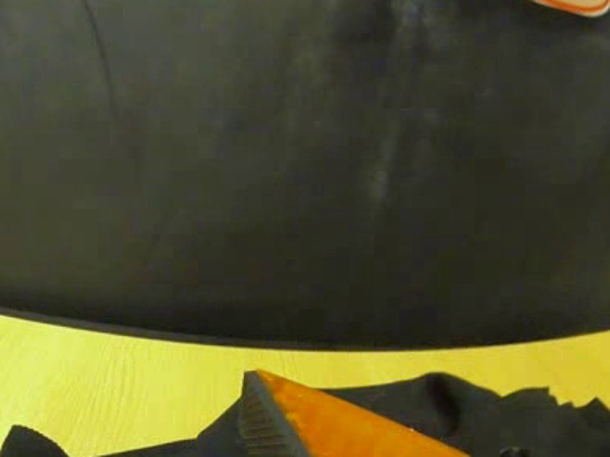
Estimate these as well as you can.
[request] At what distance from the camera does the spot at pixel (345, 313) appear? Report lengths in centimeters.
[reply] 43.5 cm
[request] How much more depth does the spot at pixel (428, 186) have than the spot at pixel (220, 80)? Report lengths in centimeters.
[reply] 6.6 cm
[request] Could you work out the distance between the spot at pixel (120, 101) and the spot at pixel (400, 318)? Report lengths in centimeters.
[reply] 32.1 cm
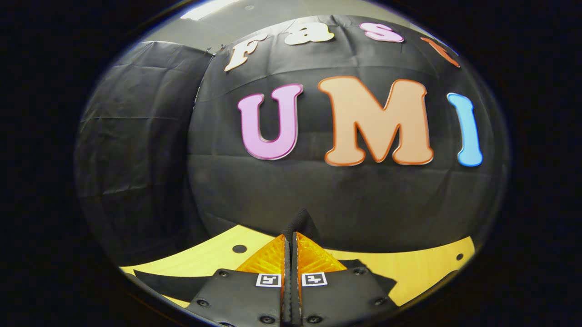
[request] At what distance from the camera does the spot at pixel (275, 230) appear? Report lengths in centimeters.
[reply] 54.6 cm
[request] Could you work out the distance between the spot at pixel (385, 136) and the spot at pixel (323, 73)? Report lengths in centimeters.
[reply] 30.5 cm
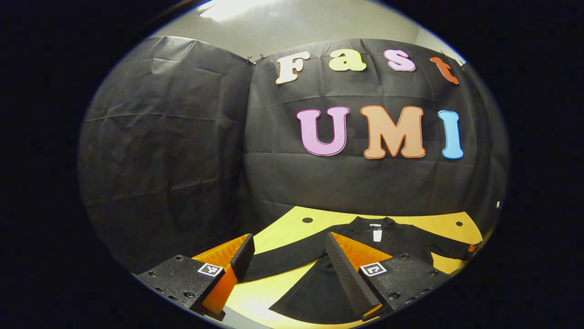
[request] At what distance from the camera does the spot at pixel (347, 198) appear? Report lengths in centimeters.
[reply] 71.6 cm
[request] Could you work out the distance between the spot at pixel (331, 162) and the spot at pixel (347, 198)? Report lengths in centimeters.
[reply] 23.9 cm
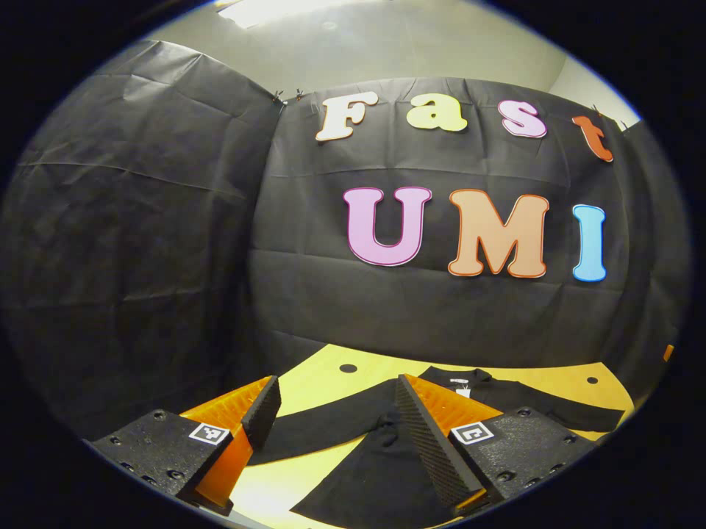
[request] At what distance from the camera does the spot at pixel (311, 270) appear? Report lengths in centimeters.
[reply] 84.1 cm
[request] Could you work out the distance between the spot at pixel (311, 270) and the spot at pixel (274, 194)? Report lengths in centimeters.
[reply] 41.1 cm
